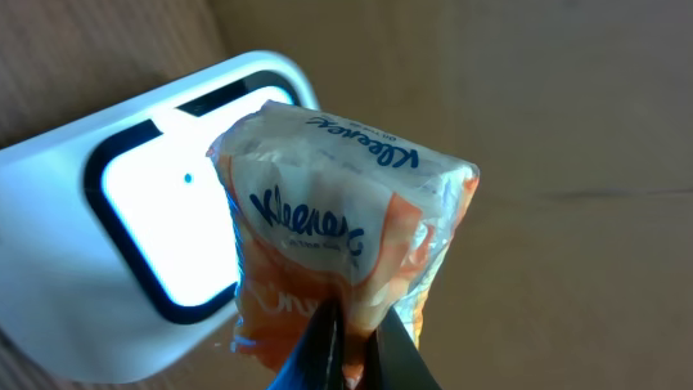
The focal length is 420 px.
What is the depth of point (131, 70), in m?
0.203
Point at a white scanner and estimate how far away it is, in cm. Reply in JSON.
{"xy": [64, 200], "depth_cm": 12.1}
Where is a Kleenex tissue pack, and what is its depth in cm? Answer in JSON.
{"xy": [340, 216], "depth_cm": 8.3}
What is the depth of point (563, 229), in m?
0.228
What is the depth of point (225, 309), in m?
0.156
